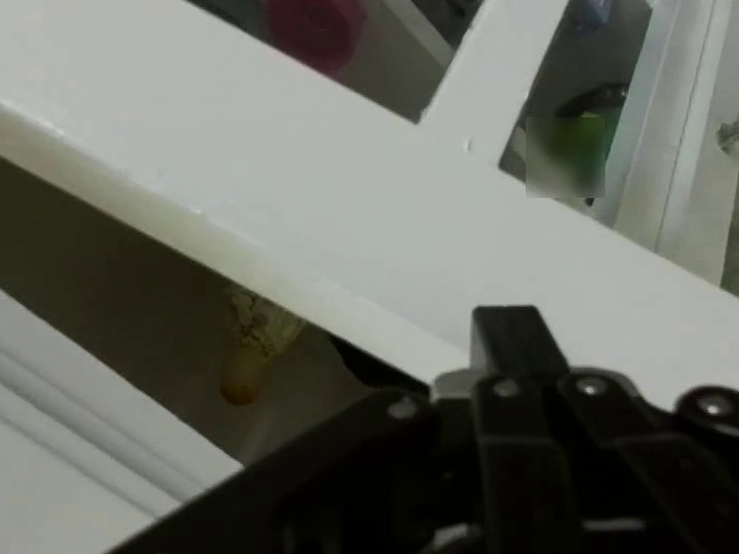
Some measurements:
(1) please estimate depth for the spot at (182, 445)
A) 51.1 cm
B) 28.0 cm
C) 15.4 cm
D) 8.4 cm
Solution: B) 28.0 cm
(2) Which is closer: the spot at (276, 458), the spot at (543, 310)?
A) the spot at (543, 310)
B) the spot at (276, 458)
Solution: B) the spot at (276, 458)
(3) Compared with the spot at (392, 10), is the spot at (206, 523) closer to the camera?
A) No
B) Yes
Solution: B) Yes
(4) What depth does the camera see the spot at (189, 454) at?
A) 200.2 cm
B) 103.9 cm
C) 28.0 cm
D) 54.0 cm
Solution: C) 28.0 cm
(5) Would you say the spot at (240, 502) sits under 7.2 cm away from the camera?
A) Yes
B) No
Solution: B) No
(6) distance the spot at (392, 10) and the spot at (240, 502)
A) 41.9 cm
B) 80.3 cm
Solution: A) 41.9 cm
